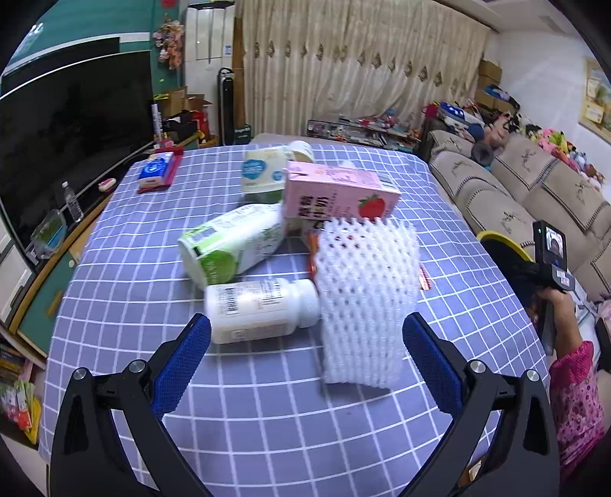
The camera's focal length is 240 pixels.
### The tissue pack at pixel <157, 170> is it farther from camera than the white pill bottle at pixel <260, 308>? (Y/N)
Y

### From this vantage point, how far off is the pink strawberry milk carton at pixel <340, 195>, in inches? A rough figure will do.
Around 8 inches.

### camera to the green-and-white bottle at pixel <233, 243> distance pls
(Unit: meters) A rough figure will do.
Approximately 0.20 meters.

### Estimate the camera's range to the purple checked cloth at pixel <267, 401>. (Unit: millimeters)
147 millimeters from the camera.

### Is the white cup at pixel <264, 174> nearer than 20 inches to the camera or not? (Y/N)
Y

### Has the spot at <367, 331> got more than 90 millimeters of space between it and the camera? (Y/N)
Y

